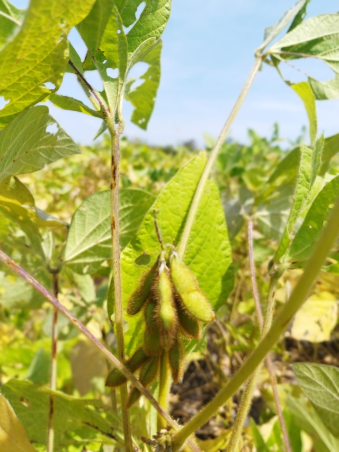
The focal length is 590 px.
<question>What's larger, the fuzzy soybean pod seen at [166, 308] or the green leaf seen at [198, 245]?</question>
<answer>the green leaf</answer>
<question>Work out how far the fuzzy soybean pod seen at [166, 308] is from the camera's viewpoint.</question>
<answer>285 mm</answer>
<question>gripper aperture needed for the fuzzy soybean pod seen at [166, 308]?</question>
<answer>9 mm</answer>
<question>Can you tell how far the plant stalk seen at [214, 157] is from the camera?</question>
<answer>363 mm</answer>
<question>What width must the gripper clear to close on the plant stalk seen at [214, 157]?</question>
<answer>4 mm</answer>
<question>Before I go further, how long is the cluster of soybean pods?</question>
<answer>77 mm</answer>
